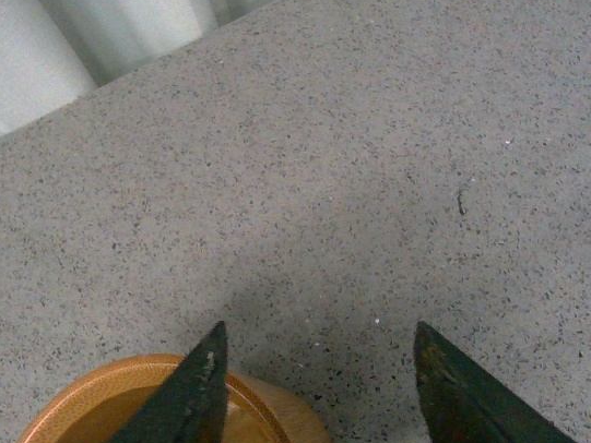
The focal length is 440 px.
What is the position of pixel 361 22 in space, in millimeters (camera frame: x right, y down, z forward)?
(48, -148, 328)

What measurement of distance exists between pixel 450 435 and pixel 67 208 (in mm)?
281

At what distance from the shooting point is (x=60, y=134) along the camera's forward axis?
1.035 feet

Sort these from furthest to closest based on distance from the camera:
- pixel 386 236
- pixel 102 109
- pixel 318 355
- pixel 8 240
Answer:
pixel 102 109 > pixel 8 240 > pixel 386 236 > pixel 318 355

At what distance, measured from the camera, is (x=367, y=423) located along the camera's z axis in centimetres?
21.6

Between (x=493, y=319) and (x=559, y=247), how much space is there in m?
0.06

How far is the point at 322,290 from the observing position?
24.7 cm

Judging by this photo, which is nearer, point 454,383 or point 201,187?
point 454,383

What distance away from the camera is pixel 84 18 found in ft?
1.06

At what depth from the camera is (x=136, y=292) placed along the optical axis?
0.26 m

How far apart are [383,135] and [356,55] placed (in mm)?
72

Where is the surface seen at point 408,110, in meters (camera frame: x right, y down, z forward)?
(0.074, -0.073, 0.291)

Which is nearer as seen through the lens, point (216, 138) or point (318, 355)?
point (318, 355)

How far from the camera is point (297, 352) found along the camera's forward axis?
0.23 metres

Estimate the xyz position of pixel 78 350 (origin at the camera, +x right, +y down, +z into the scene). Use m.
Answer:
(-0.128, 0.076, 0.246)

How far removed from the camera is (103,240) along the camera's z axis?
0.27 metres

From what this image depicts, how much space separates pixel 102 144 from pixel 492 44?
28.1cm

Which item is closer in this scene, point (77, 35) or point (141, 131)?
point (141, 131)

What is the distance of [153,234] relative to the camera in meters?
0.27

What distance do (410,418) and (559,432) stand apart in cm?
16.3

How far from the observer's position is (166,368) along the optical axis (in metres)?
0.11

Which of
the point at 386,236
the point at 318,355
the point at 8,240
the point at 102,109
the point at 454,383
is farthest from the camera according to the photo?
the point at 102,109

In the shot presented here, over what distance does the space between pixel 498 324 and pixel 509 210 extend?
2.67 inches
